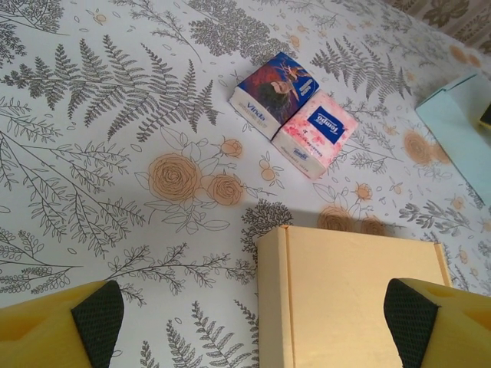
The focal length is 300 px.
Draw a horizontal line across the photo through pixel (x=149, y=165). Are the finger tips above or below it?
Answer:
Below.
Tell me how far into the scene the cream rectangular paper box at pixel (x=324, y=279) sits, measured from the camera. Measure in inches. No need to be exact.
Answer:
About 8 inches.
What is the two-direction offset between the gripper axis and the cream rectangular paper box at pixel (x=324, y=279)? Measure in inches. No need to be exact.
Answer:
2 inches to the right, then 3 inches down.
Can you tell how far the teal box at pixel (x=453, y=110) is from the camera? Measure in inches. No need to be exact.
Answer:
About 14 inches.
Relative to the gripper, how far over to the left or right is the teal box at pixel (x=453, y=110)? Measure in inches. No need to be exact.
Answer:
10 inches to the right.
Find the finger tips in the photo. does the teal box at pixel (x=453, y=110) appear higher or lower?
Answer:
Higher.
